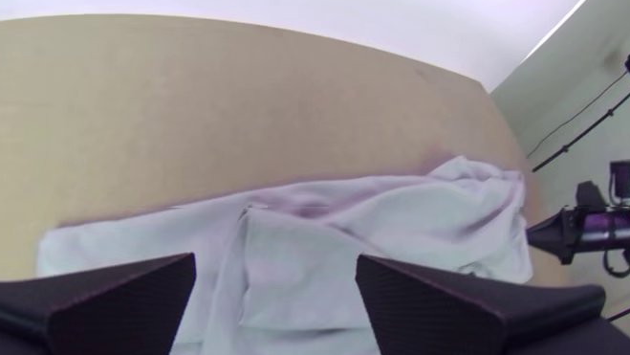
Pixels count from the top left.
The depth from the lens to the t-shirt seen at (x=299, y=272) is 265 mm.
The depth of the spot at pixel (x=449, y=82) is 639 mm.
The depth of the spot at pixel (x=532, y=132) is 1651 mm.
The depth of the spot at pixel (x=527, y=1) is 587 mm.
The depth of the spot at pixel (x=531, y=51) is 826 mm.
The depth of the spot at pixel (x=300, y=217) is 285 mm.
